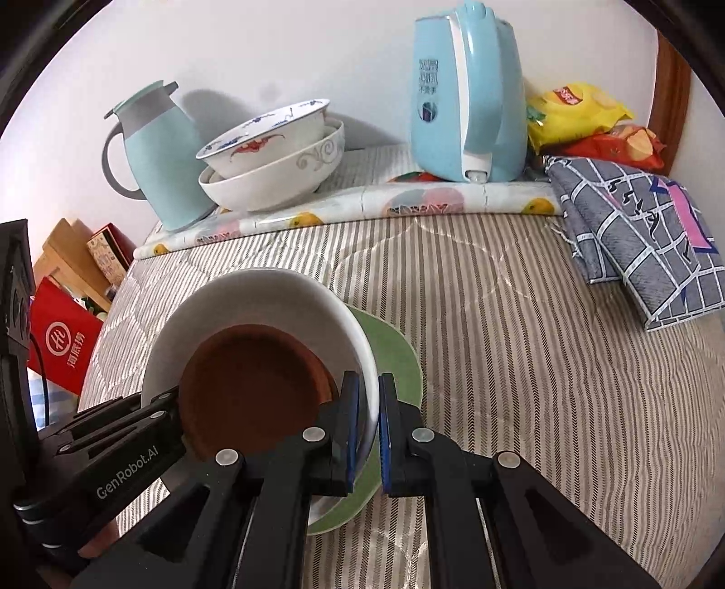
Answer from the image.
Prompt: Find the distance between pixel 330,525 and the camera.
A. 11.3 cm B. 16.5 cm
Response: A. 11.3 cm

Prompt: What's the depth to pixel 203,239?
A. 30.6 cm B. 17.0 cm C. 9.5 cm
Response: A. 30.6 cm

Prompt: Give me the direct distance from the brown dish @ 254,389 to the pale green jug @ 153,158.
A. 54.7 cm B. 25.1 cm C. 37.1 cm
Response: C. 37.1 cm

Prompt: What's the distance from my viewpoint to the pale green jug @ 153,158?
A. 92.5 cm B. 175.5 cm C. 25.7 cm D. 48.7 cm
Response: C. 25.7 cm

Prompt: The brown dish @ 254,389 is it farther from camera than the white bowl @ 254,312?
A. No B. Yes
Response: A. No

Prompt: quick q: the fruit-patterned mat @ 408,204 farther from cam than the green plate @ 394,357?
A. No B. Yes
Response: B. Yes

